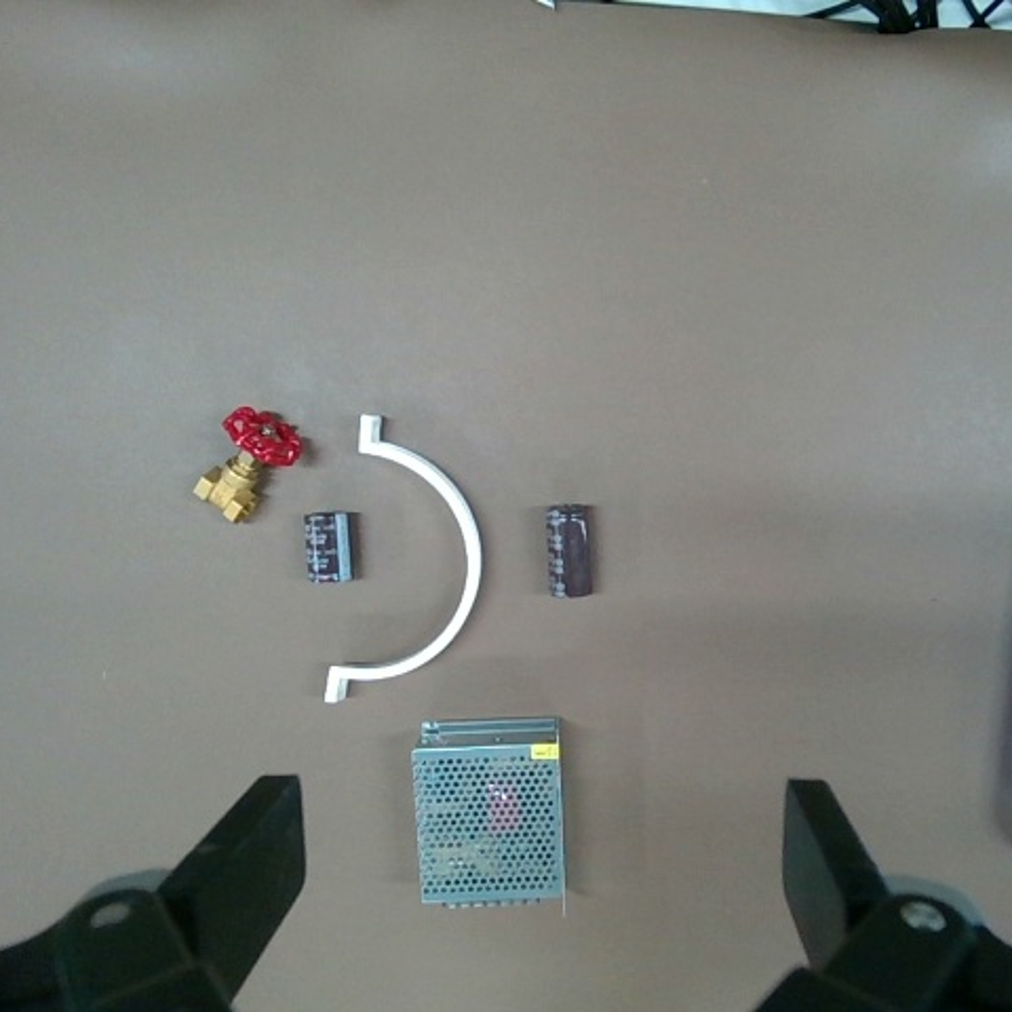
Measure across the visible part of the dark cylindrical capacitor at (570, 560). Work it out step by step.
Real span ≈ 6.2 cm
Edges: (567, 504), (572, 597)
Span in pixels = √((572 - 567)² + (597 - 504)²) = 93 px
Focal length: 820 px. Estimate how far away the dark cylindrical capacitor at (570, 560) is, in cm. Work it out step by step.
Distance = focal length × real span / span in pixels = 820 × 6.2 / 93 = 54.7 cm
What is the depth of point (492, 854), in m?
0.555
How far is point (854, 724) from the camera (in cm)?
59.0
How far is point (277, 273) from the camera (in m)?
0.555
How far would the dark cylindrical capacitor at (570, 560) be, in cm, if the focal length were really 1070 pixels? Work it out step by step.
Distance = focal length × real span / span in pixels = 1070 × 6.2 / 93 = 71.3 cm
